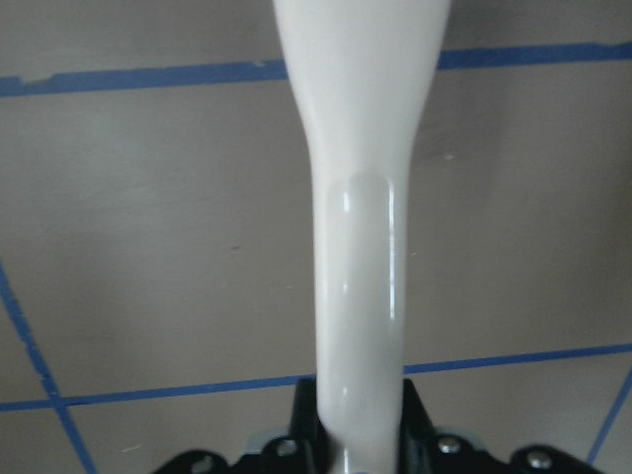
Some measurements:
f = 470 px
[INFO] 3D dist the spot at pixel (x=619, y=318) to the spot at pixel (x=503, y=153): 0.19 meters.
[INFO] 3D dist the spot at pixel (x=431, y=225) to the spot at pixel (x=158, y=355): 0.22 meters.
[INFO] the spot at pixel (x=503, y=153) range from camera: 0.29 meters.
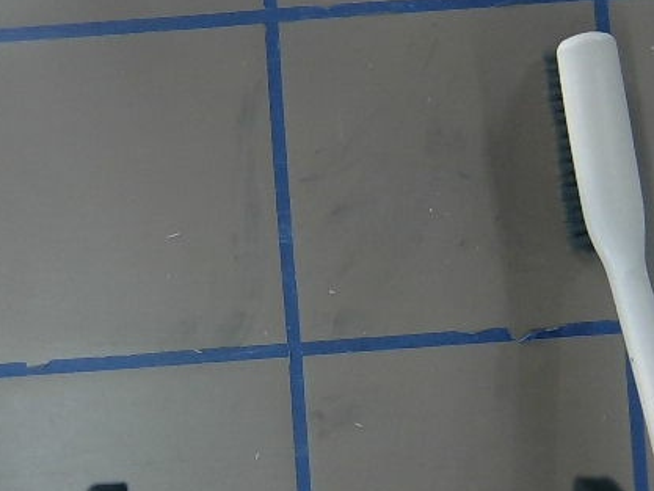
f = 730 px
[INFO] 3D dist the spot at pixel (x=653, y=323) to the spot at pixel (x=22, y=352): 0.42 meters.
[INFO] 3D dist the spot at pixel (x=206, y=242) to the spot at pixel (x=463, y=422): 0.22 meters.
[INFO] the spot at pixel (x=25, y=207) range from camera: 0.50 meters.
